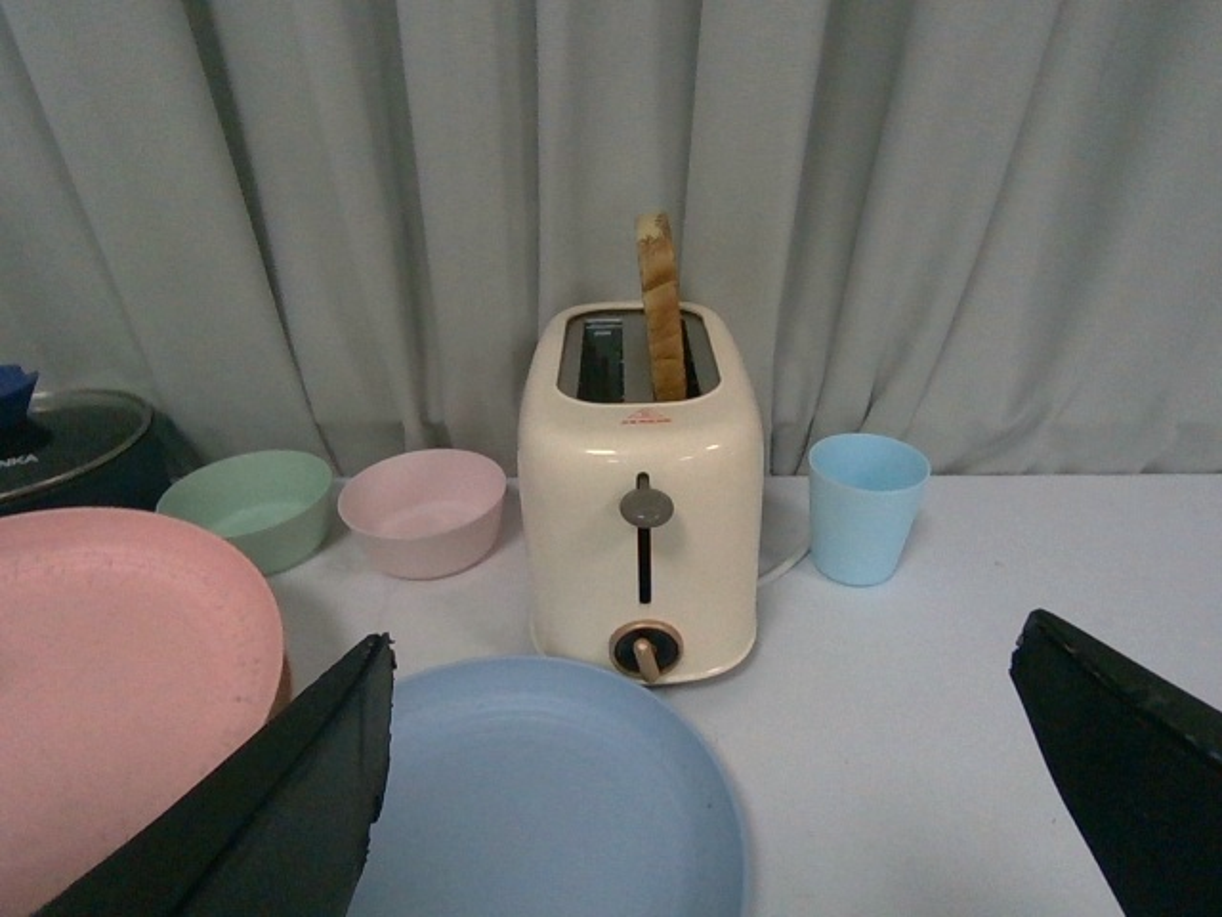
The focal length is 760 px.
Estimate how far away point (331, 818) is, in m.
0.084
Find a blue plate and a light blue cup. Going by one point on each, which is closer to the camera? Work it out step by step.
Blue plate: pixel (543, 791), depth ≈ 37.2 cm
Light blue cup: pixel (865, 505), depth ≈ 46.9 cm
Compare the depths: 37.2 < 46.9
Answer: blue plate
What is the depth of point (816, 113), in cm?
46.2
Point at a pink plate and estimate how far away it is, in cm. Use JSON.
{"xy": [113, 690], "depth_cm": 39.2}
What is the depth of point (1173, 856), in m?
0.074
